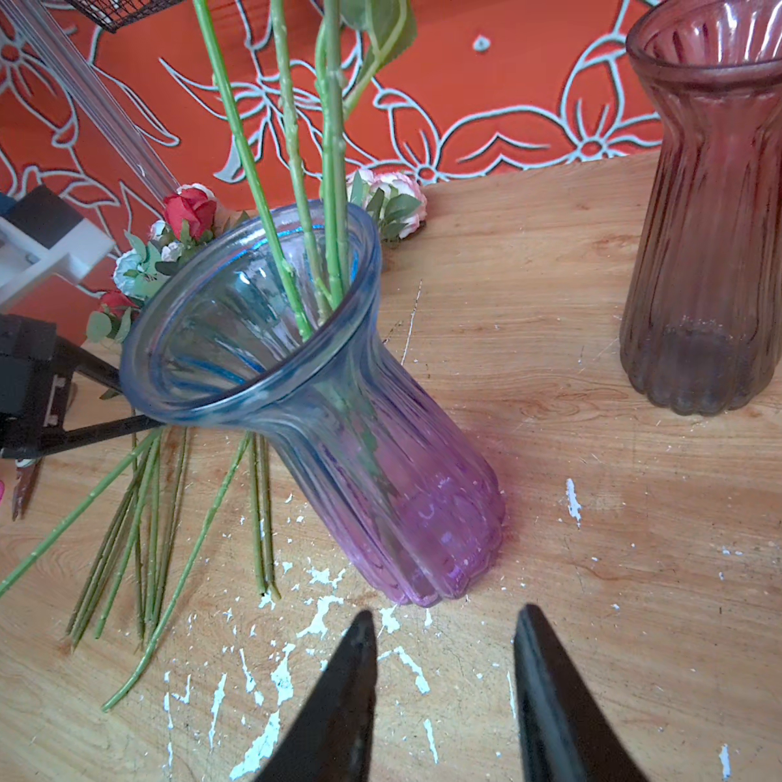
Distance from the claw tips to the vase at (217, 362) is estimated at 14.4 centimeters.
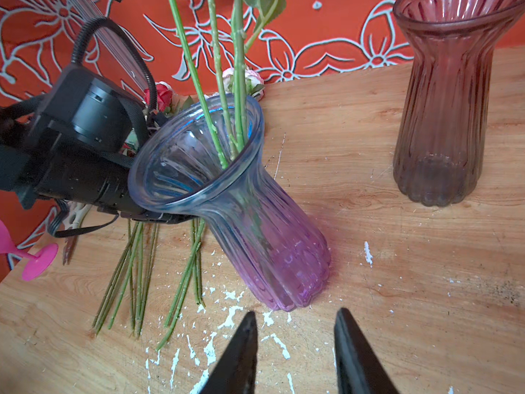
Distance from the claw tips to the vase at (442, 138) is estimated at 23.4 centimeters.
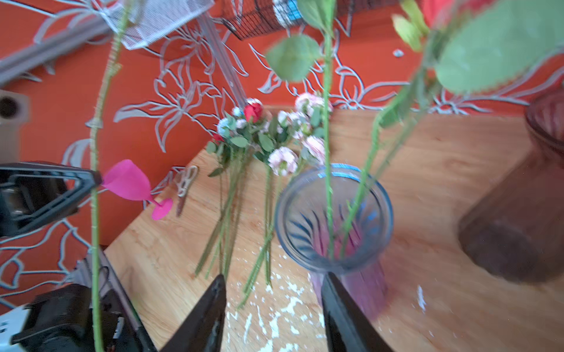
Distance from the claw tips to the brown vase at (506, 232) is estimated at 30.4 centimeters.
